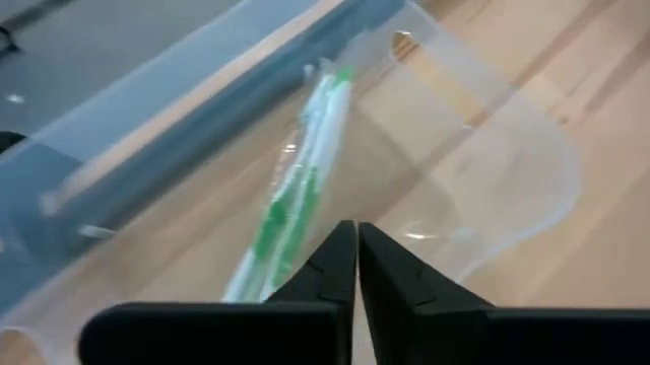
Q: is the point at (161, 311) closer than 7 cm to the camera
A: yes
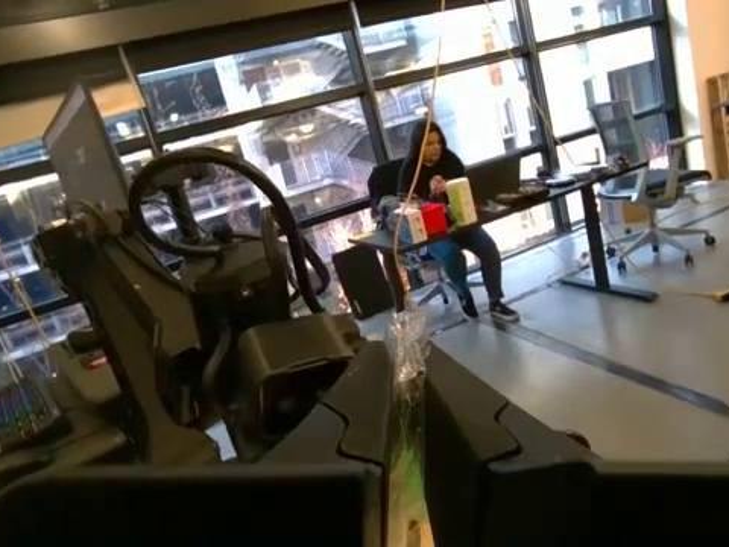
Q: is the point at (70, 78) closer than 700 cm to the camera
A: yes
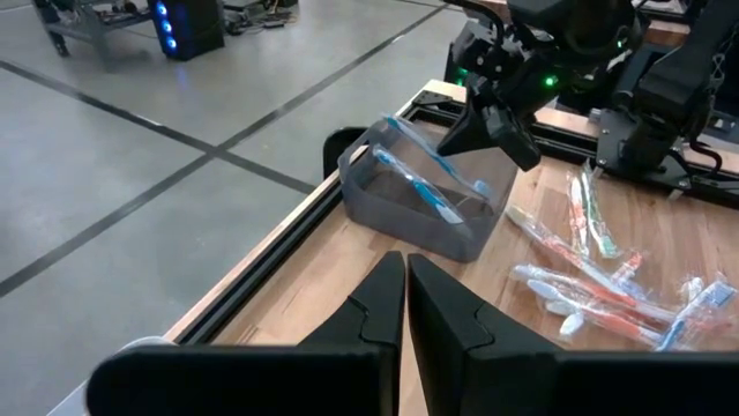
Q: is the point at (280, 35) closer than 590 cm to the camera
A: yes
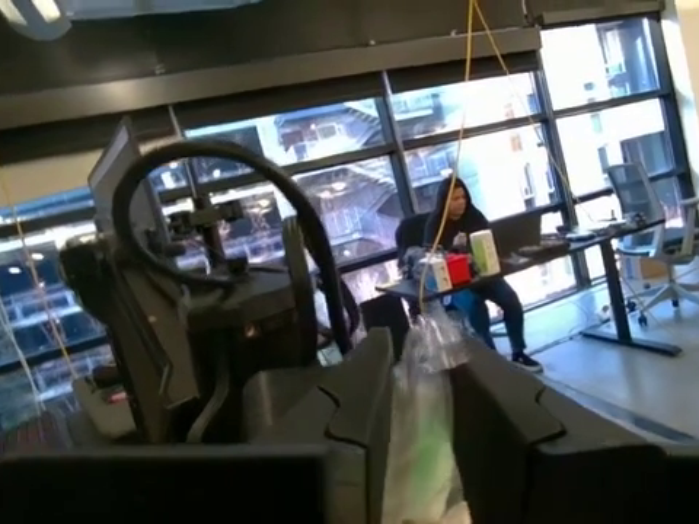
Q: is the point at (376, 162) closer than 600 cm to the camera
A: yes
